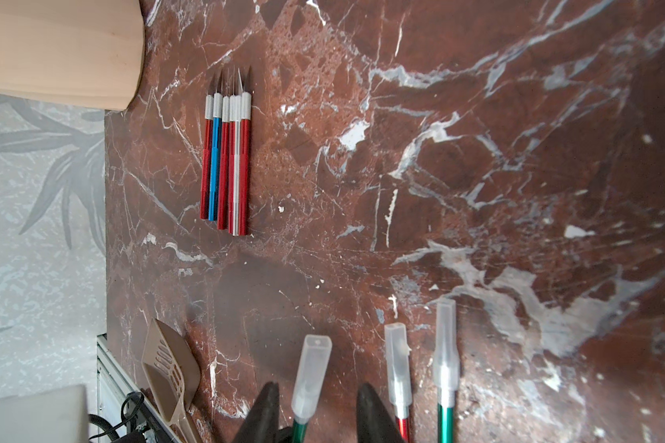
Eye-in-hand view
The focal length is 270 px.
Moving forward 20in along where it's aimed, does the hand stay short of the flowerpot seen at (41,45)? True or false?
false
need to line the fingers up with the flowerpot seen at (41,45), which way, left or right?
left
